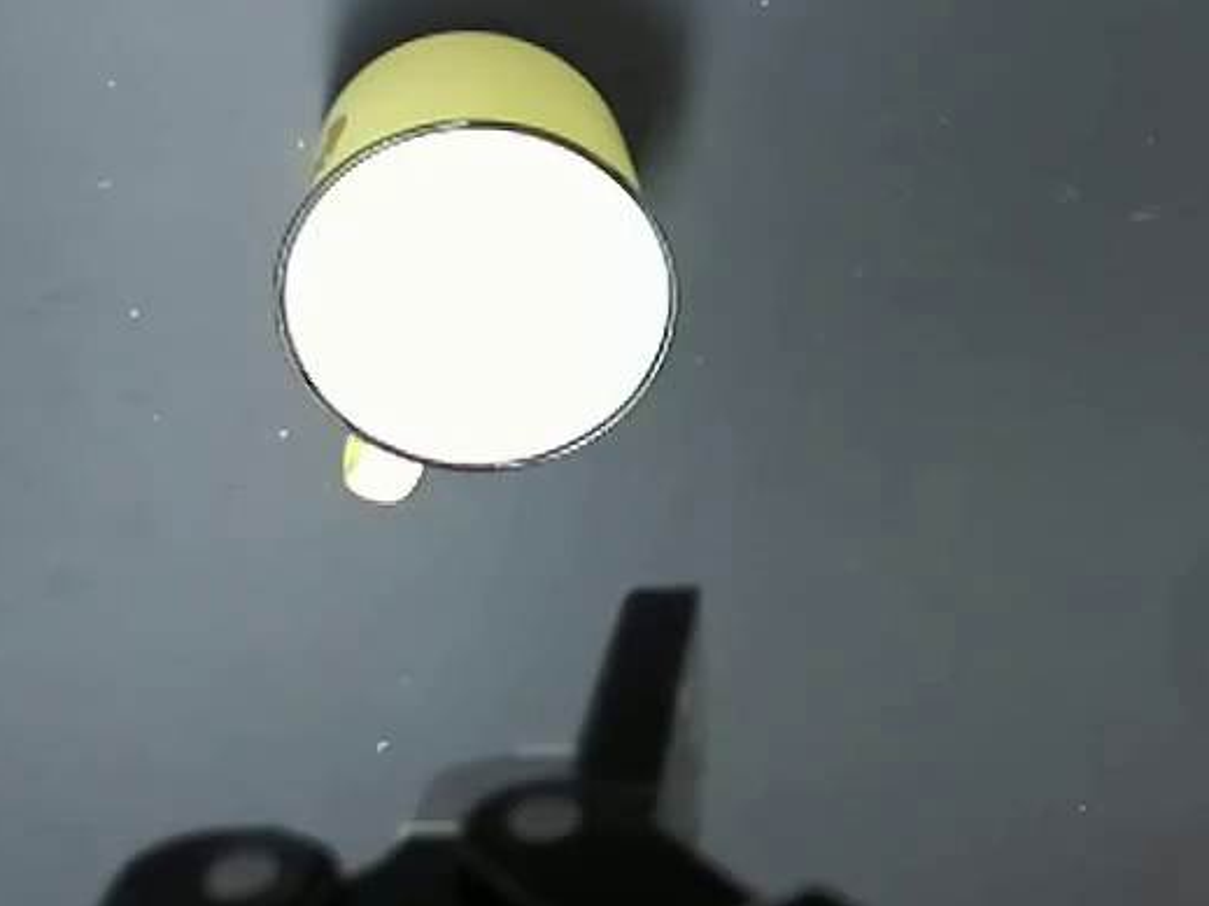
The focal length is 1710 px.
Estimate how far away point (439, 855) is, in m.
0.116
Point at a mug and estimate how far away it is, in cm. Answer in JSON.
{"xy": [483, 85], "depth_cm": 42.4}
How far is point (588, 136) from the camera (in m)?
0.425
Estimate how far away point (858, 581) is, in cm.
59.7
